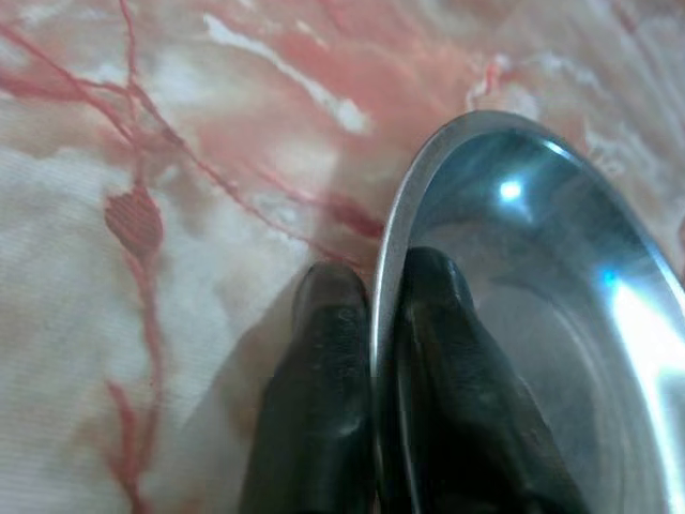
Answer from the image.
How far would I have to move to get from the spot at pixel (138, 460) to the spot at pixel (520, 211) in a straight line? Give it in cm.

about 15.2 cm

How far would I have to move to get from the spot at pixel (236, 346) to the spot at pixel (40, 427) in a straight line? Give it in cm.

about 4.3 cm

How far would I have to move to get from the spot at pixel (331, 117) to the spot at pixel (643, 313) in a straight line? Give it in cm.

about 15.7 cm

distance from camera to the spot at pixel (236, 346)? Give it in cm.

about 11.4 cm

Find the depth of the spot at pixel (643, 313). Give it in cm.

about 18.7 cm

What's the z-distance of the spot at pixel (503, 60) from the camera? Give it in cm.

about 26.5 cm

